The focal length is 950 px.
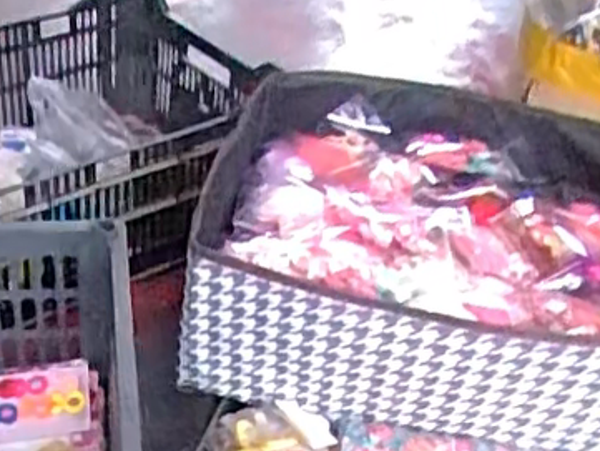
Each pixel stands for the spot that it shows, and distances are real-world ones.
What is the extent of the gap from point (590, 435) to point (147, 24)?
96.8cm

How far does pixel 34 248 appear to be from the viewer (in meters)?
0.92

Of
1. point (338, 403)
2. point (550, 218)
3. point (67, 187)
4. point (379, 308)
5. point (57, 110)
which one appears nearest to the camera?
point (379, 308)

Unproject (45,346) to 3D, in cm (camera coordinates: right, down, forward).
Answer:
(-27.8, 13.2, 100.7)

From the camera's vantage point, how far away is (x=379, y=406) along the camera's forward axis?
2.605 ft

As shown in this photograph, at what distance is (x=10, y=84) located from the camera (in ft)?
4.90

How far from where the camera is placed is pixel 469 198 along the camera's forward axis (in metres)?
0.90

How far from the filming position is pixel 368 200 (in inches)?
33.39

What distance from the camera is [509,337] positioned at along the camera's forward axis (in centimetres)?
70.0

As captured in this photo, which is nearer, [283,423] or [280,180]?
[283,423]

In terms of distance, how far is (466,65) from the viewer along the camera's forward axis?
2061 millimetres

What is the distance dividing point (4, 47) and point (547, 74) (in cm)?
79.9

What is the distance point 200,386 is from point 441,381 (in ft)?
0.74

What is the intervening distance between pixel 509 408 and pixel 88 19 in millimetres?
994

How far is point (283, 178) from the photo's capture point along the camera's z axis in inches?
35.65

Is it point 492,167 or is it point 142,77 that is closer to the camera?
point 492,167

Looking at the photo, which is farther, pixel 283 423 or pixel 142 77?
pixel 142 77

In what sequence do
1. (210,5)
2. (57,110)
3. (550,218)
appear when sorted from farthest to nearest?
(210,5) > (57,110) > (550,218)

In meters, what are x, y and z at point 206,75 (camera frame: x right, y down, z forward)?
(-0.143, -0.226, 1.455)

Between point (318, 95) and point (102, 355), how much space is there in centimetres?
36.1

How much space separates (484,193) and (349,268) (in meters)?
0.20

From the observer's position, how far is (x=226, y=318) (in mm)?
776

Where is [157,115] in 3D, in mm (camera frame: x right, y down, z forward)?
(-243, -185, 1612)
